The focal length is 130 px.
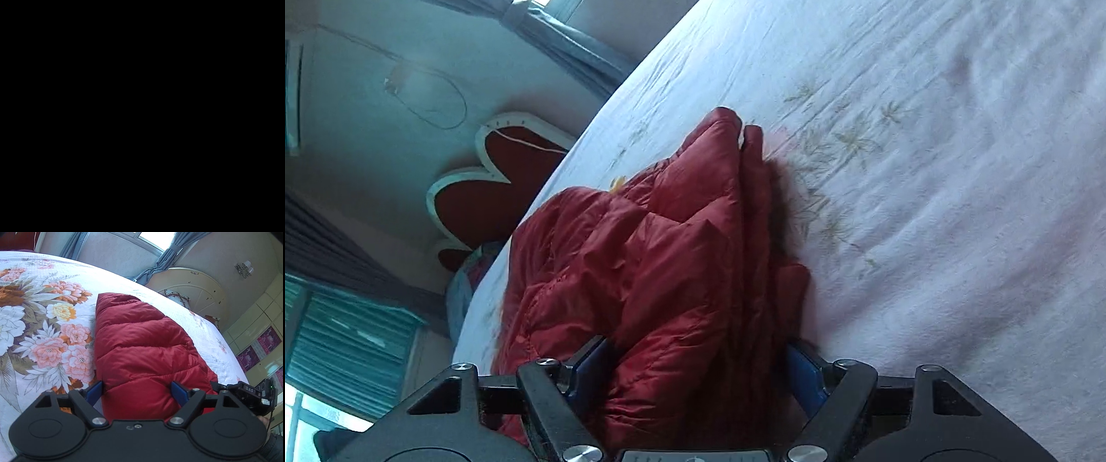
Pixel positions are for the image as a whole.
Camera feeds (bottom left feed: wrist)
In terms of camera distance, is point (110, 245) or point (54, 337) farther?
point (110, 245)

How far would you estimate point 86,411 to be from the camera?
7.0 cm

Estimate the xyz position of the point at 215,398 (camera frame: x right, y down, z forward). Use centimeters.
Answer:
(5.7, 3.5, 8.5)

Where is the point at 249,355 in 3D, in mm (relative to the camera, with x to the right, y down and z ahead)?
(2029, 61, 1825)

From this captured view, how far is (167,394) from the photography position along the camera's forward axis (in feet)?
0.487

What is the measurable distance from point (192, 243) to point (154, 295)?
1.151 m

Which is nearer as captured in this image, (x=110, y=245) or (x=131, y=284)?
(x=131, y=284)

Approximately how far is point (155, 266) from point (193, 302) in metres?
0.717

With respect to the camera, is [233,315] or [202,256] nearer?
[202,256]

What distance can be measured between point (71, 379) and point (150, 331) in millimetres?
130

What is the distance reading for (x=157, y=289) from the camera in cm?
137.6

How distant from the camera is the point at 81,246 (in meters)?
0.802

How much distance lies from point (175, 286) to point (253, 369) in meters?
1.995

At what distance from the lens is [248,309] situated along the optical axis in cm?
183.1

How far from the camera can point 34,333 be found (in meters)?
0.162

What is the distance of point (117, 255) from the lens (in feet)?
3.493

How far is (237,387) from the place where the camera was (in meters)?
0.179
